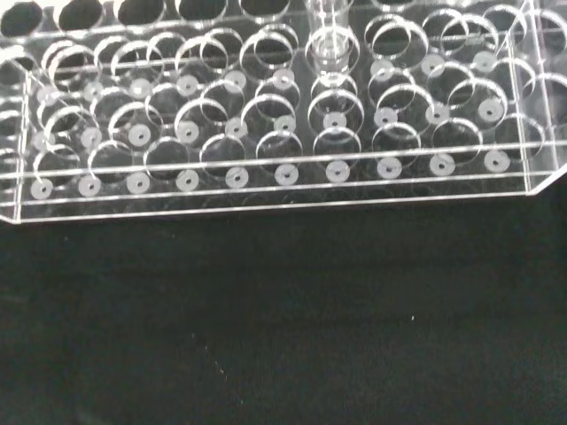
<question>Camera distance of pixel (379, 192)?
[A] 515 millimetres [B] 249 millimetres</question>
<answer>[B]</answer>
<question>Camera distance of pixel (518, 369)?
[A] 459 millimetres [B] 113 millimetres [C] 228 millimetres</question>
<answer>[C]</answer>
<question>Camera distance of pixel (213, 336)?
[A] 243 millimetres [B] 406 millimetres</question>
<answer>[A]</answer>
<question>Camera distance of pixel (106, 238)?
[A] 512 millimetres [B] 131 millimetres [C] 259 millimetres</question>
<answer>[C]</answer>
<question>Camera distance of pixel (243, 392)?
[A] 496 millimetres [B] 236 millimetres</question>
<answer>[B]</answer>
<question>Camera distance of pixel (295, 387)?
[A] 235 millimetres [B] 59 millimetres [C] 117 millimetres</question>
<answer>[A]</answer>
